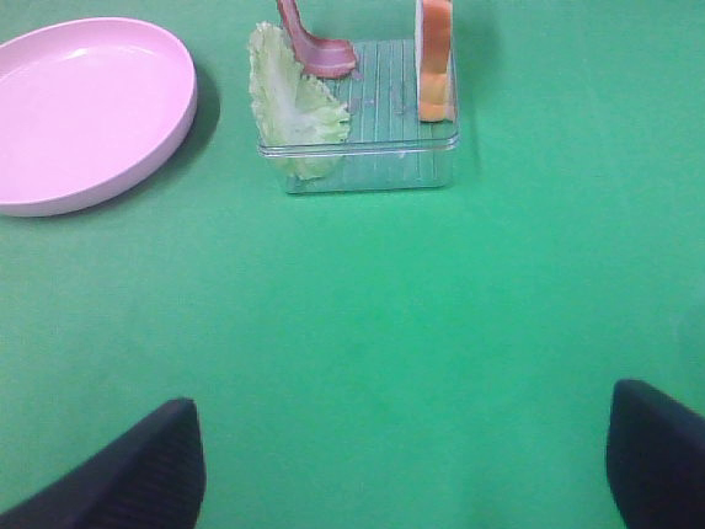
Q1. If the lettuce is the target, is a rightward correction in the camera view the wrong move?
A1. yes

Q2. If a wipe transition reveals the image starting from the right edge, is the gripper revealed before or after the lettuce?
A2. before

